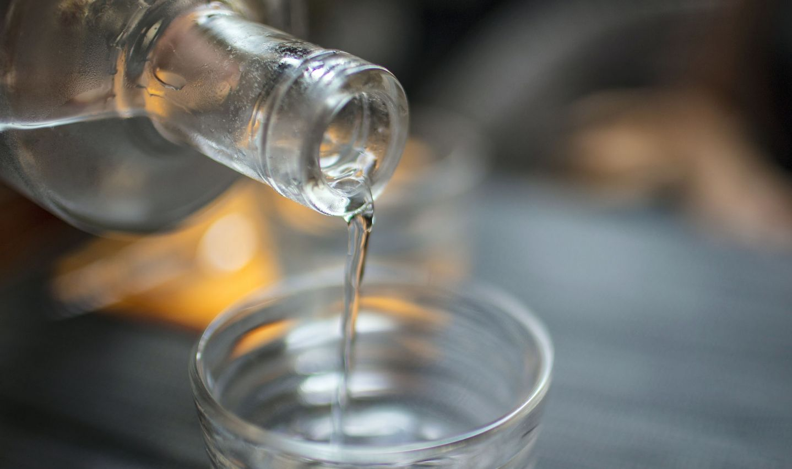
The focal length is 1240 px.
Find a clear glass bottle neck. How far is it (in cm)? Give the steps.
Position in the image: (276, 107)
Opposite edges: (146, 50), (397, 159)
Size in pixels = √((397 − 146)² + (159 − 50)²) = 274 px
Physical size ≈ 5.0 cm
Depth = focal length × physical size / size in pixels = 1240 × 5.0 / 274 = 22.6 cm
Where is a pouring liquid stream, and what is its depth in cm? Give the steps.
Position in the image: (352, 312)
Opposite edges: (335, 443), (370, 203)
Size in pixels = √((370 − 335)² + (443 − 203)²) = 243 px
Physical size ≈ 5.0 cm
Depth = focal length × physical size / size in pixels = 1240 × 5.0 / 243 = 25.5 cm
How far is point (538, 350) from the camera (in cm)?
24.8
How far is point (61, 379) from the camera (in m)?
0.302
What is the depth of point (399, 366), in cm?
27.8
